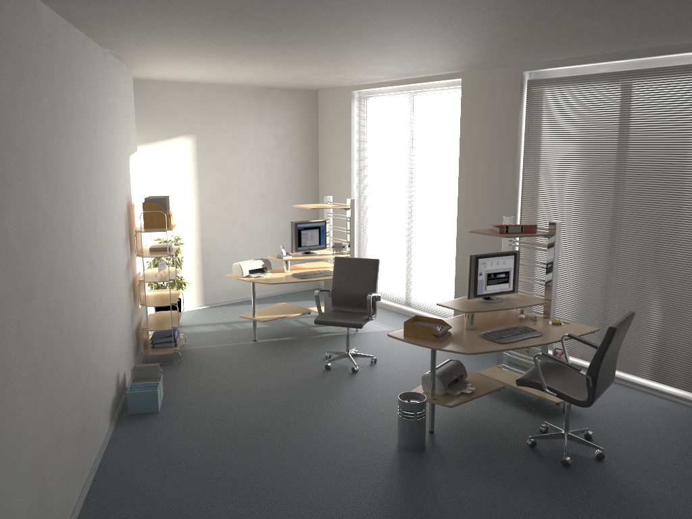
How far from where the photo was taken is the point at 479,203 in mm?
6709

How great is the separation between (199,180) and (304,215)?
177 cm

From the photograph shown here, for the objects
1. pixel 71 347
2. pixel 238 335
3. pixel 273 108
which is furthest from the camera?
pixel 273 108

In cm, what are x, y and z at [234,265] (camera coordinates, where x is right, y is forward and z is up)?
(-127, 681, -7)

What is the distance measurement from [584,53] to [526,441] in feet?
11.1

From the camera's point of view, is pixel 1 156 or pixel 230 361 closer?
pixel 1 156

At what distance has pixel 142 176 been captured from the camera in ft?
24.6

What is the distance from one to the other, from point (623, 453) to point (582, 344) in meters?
1.75

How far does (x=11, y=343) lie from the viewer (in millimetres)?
2733

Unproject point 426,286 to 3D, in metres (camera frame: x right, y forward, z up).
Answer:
(1.02, 7.64, -0.34)

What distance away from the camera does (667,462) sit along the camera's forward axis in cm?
422

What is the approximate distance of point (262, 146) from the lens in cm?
845

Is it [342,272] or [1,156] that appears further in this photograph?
[342,272]

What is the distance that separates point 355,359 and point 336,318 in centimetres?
68

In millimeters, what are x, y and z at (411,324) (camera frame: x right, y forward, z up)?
(508, 4621, -503)

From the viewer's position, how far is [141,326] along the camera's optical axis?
646 centimetres

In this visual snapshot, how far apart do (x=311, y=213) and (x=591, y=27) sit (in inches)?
219

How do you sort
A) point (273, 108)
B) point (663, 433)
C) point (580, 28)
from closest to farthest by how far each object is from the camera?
point (580, 28), point (663, 433), point (273, 108)

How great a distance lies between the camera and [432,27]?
13.5ft

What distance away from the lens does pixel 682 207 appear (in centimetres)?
507

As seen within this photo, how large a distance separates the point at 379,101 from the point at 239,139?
1.98 metres

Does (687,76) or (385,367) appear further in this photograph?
(385,367)

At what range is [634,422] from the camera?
15.8 feet
